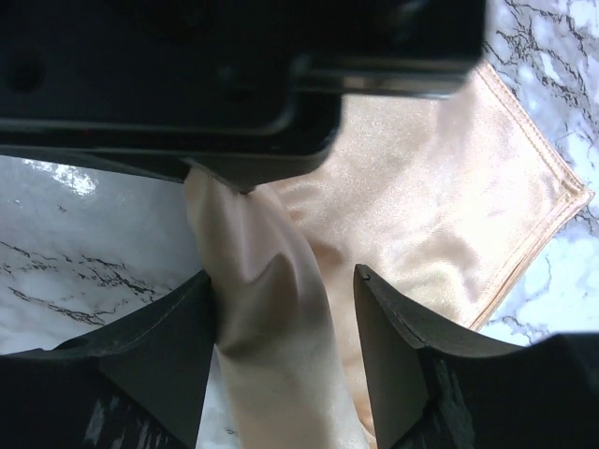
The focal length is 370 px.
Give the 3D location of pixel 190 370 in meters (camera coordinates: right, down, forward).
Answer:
(-0.032, 0.042, 0.106)

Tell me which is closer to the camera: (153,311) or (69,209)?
(153,311)

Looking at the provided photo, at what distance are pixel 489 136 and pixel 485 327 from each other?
0.365 feet

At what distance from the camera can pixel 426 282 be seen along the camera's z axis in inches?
7.50

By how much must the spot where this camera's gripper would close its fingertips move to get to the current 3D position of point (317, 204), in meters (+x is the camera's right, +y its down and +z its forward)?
(0.013, -0.029, 0.010)

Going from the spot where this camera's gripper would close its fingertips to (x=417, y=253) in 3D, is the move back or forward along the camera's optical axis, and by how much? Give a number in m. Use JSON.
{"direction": "forward", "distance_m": 0.035}

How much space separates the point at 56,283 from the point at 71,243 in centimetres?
1.7

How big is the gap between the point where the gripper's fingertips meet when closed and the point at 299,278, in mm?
14

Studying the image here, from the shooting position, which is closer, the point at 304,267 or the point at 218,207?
the point at 218,207

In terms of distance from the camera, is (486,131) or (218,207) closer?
(218,207)

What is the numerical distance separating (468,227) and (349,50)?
0.177 meters

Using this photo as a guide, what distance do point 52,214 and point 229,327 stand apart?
7.4 cm

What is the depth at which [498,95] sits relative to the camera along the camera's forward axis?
0.173 metres

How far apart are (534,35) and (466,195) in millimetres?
80

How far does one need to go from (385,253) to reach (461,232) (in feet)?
0.148

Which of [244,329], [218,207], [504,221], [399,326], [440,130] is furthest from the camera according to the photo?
[504,221]

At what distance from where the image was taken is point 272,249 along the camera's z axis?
127 mm

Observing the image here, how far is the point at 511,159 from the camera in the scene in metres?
0.186

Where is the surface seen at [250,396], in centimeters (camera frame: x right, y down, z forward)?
(-2.1, 6.7, 14.5)

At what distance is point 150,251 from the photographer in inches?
5.60

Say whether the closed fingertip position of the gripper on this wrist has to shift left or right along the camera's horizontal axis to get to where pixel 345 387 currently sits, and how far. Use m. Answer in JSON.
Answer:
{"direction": "right", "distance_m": 0.025}

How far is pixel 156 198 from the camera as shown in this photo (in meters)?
0.138

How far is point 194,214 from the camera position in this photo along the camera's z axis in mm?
117

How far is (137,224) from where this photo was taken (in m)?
0.138

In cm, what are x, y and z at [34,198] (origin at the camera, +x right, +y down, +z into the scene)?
(-9.2, -1.0, 12.5)

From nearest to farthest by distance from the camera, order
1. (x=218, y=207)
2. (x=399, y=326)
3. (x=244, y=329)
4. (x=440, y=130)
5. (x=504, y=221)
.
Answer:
(x=399, y=326) → (x=218, y=207) → (x=244, y=329) → (x=440, y=130) → (x=504, y=221)

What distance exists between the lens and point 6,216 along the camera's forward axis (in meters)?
0.124
